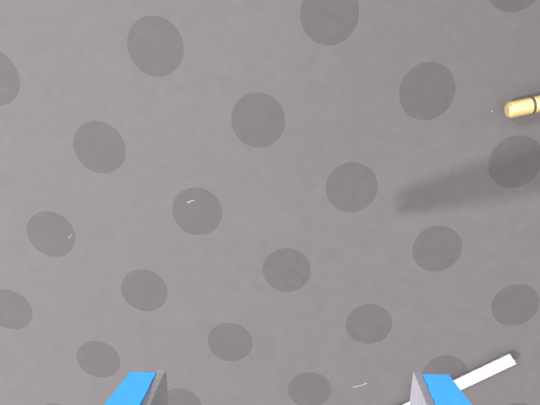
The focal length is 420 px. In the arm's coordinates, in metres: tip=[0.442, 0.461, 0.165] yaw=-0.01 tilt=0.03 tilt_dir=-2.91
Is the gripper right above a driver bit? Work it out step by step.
Driver bit: pixel (461, 382)
Where the gripper would land: (295, 245)
Error right in the image ≈ 0.085 m
Error up in the image ≈ -0.071 m
Image right, in the arm's axes = (cos(yaw), sin(yaw)) = (cos(-0.01), sin(-0.01)) = (1.000, -0.010)
Image up, in the arm's axes = (-sin(yaw), cos(yaw)) = (0.010, 1.000)
Move = error right × image right + error up × image up = 0.085 × (1.000, -0.010) + (-0.071) × (0.010, 1.000) = (0.084, -0.072) m
Goal = tip + move = (0.442, 0.461) + (0.084, -0.072) = (0.526, 0.389) m
Length of the move = √(0.084² + (-0.072)²) = 0.111 m
Lined up (within 0.02 m)? 0.111 ≥ 0.02, so no
